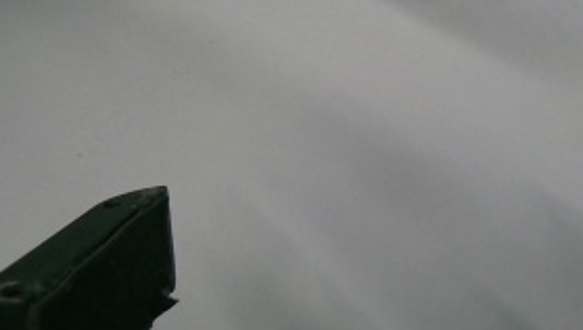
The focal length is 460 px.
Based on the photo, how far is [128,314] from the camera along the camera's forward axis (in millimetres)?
76

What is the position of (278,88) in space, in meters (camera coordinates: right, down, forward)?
(-0.004, -0.030, 0.180)

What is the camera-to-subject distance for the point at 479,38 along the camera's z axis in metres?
0.175

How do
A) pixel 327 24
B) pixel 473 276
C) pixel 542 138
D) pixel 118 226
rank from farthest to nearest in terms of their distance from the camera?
pixel 327 24
pixel 542 138
pixel 473 276
pixel 118 226

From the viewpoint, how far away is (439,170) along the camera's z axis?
0.142 meters

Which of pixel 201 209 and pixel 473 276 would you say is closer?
pixel 473 276

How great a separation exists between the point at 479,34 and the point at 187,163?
12.5cm

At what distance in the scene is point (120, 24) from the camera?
0.756ft

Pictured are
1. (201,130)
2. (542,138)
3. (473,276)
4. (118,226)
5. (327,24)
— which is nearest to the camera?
(118,226)

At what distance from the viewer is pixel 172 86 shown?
194mm

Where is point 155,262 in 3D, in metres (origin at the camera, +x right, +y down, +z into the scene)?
(-0.024, 0.017, 0.084)

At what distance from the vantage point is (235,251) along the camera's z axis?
14.1 cm

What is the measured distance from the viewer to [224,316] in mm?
129

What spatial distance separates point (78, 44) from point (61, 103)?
3.9 cm

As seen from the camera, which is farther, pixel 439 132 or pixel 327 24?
pixel 327 24

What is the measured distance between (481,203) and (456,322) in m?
0.038

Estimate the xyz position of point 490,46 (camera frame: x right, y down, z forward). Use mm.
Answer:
(78, -47, 171)

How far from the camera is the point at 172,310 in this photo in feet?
0.438

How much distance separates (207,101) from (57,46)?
93mm

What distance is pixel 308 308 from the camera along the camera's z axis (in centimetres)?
12.5

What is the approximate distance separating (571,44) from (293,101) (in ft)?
0.360
